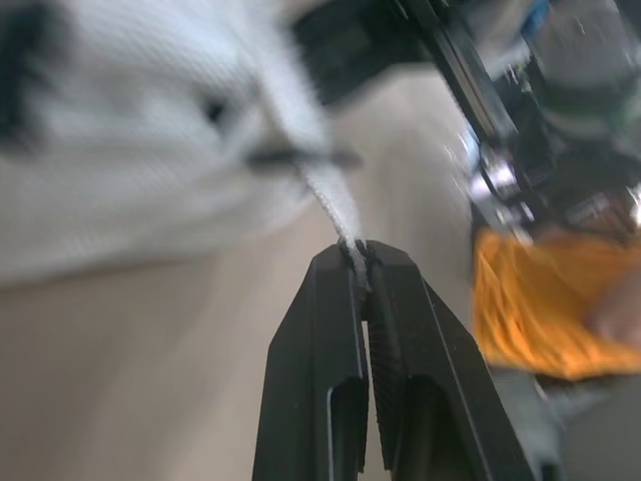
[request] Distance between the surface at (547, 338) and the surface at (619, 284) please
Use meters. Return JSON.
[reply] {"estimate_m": 0.194}
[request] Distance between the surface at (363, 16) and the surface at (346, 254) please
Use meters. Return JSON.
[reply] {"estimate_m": 0.086}
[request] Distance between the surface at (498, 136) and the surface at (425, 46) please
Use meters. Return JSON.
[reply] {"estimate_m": 0.040}
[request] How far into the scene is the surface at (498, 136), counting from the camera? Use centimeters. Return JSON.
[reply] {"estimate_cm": 13.8}
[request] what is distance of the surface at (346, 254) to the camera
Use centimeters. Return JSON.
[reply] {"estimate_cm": 8.3}
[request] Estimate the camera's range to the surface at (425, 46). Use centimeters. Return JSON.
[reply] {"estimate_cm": 12.9}
